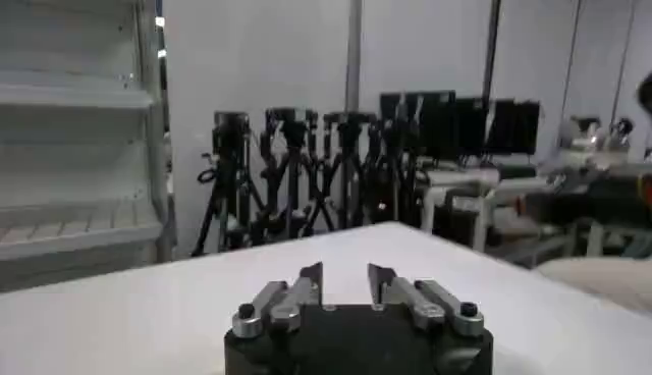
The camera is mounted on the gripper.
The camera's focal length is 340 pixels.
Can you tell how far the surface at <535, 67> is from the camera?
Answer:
about 2.771 metres
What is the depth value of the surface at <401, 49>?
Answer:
about 2.039 metres
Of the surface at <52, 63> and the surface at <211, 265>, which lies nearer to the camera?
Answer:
the surface at <211, 265>
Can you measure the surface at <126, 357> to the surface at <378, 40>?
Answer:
about 1.970 metres
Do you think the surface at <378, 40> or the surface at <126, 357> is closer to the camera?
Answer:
the surface at <126, 357>
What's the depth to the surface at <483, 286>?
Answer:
about 0.520 metres
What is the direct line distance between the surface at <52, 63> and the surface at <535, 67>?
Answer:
about 3.177 metres
